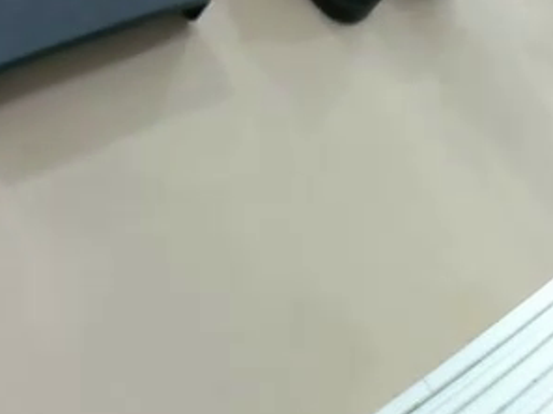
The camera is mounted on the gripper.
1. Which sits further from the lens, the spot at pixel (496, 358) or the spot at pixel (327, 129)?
the spot at pixel (496, 358)
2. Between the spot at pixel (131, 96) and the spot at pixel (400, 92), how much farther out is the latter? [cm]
about 8.9 centimeters
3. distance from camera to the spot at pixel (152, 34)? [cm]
about 59.2 centimeters
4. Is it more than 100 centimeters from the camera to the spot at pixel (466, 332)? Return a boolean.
false
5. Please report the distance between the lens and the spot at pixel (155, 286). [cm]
about 50.6 centimeters
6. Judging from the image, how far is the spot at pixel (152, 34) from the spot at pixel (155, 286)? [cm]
about 23.3 centimeters
